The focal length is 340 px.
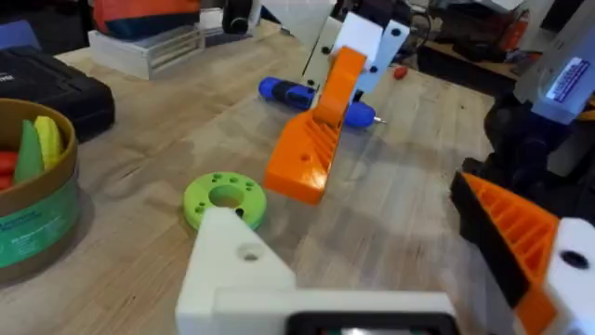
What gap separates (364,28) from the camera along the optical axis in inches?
10.26

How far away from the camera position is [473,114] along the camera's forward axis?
74.6 cm

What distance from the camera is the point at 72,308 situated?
26.5 cm

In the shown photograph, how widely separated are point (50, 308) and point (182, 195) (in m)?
0.157

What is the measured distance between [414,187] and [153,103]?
410 millimetres

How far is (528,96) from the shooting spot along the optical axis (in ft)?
1.267

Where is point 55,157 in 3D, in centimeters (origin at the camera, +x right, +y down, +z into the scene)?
(-19.6, -1.1, 27.7)

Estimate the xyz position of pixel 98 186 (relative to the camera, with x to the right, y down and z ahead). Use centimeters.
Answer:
(-21.4, 1.7, 36.9)

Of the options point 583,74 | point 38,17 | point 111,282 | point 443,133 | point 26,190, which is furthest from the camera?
point 38,17

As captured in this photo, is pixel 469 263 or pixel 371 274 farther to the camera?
pixel 469 263

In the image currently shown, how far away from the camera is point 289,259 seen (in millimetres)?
344

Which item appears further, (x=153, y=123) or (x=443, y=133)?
(x=443, y=133)

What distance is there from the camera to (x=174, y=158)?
430 mm

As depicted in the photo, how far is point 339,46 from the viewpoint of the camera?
24.2 centimetres

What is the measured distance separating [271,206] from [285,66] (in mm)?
445

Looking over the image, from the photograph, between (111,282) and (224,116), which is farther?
(224,116)

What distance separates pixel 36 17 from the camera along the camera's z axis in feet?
9.180

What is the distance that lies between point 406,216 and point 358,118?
19.7 cm

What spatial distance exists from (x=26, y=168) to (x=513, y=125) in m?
0.483

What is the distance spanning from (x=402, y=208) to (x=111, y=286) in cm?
33.7

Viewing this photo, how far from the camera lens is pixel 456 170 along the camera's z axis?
545mm

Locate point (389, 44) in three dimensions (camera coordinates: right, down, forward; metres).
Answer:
(0.078, -0.105, 0.280)

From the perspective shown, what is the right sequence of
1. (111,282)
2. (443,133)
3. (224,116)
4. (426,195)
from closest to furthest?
(111,282) < (426,195) < (224,116) < (443,133)
